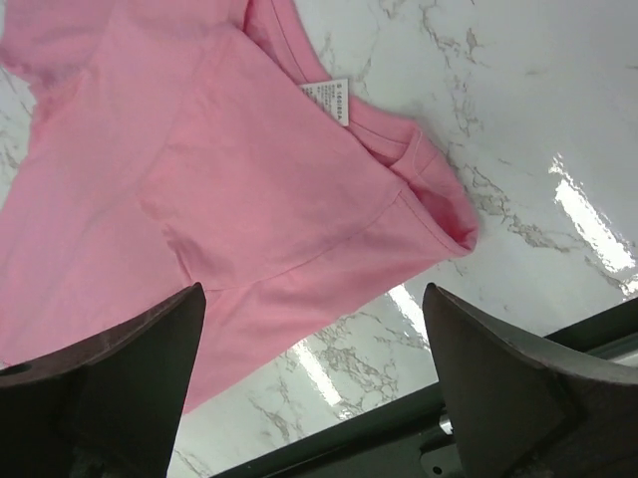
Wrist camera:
Identify whether the light pink t-shirt near 182,166 is left or right of the gripper in the image. I'd say left.
quick check: the small white tag near 329,95 left or right of the tool tip From what I can see, right.
Given the gripper's current pointing direction, how far ahead of the fingertips is the small white tag near 329,95 in cm? About 16.8 cm, forward only.
